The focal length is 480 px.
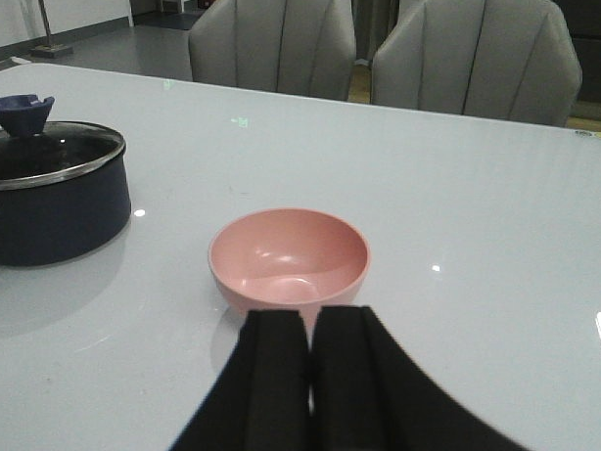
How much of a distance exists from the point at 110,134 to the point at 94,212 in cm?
10.1

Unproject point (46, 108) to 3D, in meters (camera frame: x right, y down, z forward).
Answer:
(-0.241, -0.112, 0.458)

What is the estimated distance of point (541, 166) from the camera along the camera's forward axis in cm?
69.0

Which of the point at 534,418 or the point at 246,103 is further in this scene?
the point at 246,103

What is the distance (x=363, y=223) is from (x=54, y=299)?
320 millimetres

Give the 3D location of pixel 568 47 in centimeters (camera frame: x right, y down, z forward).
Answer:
(60.0, -40.0, 108.3)

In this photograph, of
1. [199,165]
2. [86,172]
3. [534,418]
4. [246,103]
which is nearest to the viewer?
[534,418]

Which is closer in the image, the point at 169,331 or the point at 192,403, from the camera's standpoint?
the point at 192,403

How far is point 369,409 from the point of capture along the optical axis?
8.7 centimetres

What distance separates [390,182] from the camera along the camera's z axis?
0.637 metres

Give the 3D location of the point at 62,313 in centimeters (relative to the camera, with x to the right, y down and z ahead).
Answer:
(-20.2, 7.5, 41.3)

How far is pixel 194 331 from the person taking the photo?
40.1cm

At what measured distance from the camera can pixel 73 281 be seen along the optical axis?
44.9cm

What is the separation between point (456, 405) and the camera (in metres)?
0.081

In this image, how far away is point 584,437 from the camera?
0.329 metres

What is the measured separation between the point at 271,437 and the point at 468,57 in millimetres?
1303

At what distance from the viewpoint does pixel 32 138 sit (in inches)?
18.27

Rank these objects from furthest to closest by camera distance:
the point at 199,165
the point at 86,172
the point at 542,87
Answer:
the point at 542,87 → the point at 199,165 → the point at 86,172

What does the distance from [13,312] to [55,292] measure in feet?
0.118

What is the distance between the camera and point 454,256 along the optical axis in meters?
0.499

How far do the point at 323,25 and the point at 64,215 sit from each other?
103.0cm

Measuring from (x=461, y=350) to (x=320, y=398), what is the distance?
1.093 feet

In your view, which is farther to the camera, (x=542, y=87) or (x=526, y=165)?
(x=542, y=87)
